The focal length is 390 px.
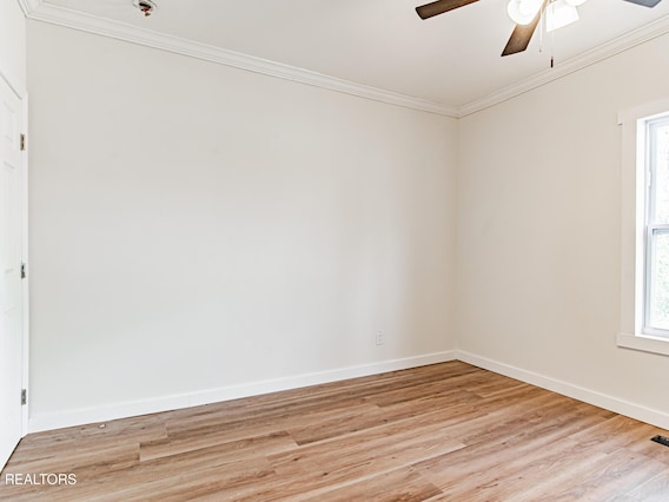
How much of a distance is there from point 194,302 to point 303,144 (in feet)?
5.19

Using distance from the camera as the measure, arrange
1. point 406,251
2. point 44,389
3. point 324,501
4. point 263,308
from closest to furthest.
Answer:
1. point 324,501
2. point 44,389
3. point 263,308
4. point 406,251

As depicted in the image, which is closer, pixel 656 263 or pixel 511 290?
pixel 656 263

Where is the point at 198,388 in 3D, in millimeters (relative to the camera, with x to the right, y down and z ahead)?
(-1027, 1040, 3015)

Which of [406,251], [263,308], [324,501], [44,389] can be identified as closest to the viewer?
[324,501]

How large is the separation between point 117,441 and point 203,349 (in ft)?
2.59

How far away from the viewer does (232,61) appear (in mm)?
3102

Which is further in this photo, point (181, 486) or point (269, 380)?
point (269, 380)

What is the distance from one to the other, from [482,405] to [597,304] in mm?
1181

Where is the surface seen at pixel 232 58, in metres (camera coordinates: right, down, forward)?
(-0.79, -1.50, 3.09)

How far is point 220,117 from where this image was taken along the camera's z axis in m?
3.09

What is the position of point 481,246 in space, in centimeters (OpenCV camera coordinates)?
(151, -4, 398)

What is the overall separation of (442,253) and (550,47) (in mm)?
2064

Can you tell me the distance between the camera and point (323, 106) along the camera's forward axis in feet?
11.5

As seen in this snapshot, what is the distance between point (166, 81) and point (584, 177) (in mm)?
3271

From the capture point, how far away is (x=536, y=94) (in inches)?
134

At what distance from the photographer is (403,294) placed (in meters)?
3.91

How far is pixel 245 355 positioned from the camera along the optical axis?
10.4 feet

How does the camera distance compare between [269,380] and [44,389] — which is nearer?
[44,389]

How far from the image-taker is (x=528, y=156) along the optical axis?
349cm

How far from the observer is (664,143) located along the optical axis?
2.66 m

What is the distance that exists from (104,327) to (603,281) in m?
3.63

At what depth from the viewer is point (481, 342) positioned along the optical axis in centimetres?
397
